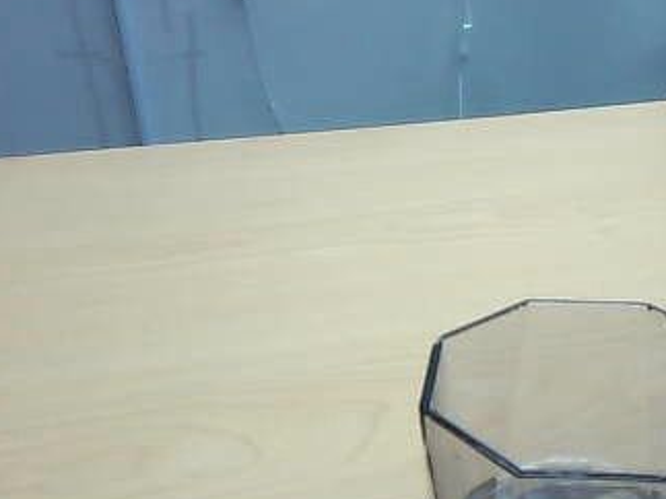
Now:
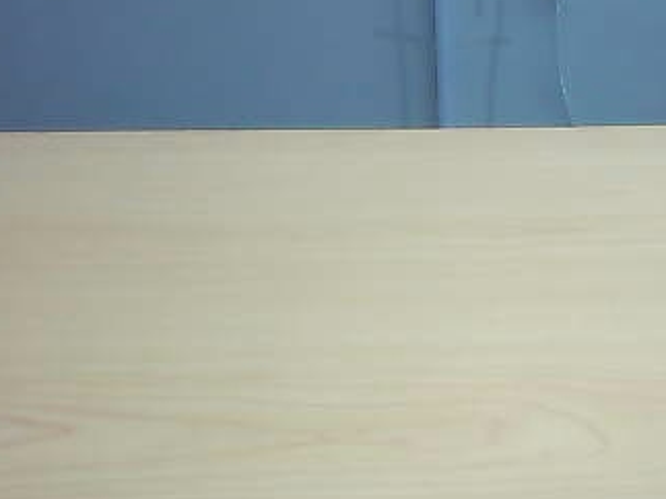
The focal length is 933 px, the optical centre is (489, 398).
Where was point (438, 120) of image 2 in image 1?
[140, 139]
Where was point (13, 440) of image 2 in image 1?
out of view
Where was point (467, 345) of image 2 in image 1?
[116, 374]
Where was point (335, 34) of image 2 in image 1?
[8, 55]
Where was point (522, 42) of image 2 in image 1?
[219, 53]
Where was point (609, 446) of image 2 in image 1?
[263, 457]
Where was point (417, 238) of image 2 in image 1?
[66, 267]
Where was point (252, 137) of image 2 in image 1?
out of view
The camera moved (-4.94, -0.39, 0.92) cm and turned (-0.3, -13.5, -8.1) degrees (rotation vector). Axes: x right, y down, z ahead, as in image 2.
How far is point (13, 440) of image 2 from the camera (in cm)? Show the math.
In image 1: out of view, so can't triangulate
Estimated depth: about 36.8 cm
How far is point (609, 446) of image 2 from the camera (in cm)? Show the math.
In image 1: (263, 457)
Lens distortion: small
With the camera's turn undone = (263, 457) rotated by (0.3, 13.5, 8.1) degrees = (481, 434)
Disparity in x = 481 - 609 = -128 px
Pixels from centre = 481 - 489 = -8 px
Depth = (focal length * move right - pixels from centre * move ahead) / disparity = (933 * (-4.94) - (-8) * 0.92) / (-128) = (-4609.02 - (-7.36)) / (-128) = -4601.66 / (-128) = 36.0 cm
